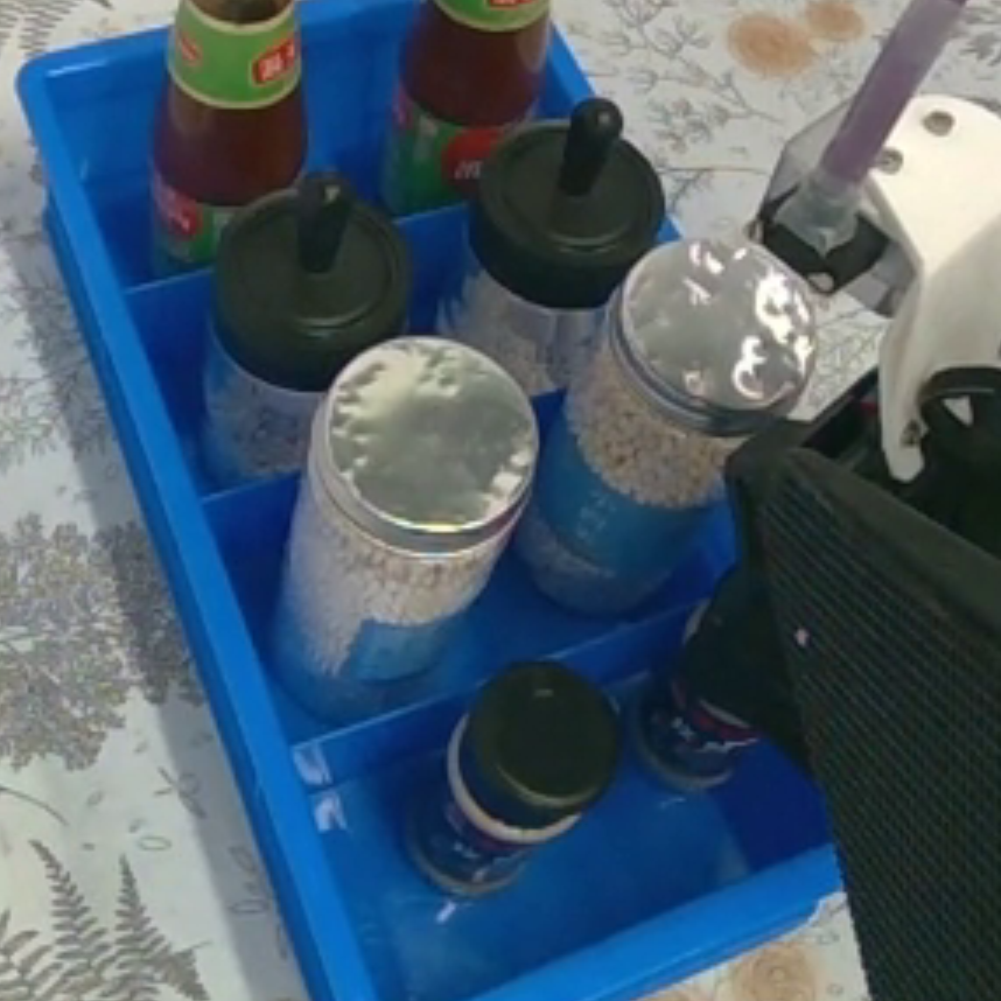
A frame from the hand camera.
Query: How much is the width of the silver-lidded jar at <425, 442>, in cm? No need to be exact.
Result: Best guess: 5 centimetres.
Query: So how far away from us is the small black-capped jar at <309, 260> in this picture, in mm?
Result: Somewhere near 449 millimetres.
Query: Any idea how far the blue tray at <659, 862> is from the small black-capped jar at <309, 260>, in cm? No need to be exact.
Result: Around 22 centimetres, point to point.
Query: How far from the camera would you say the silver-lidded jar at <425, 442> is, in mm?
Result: Approximately 384 millimetres.
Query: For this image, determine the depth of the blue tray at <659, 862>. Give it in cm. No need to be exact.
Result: It's 48 centimetres away.
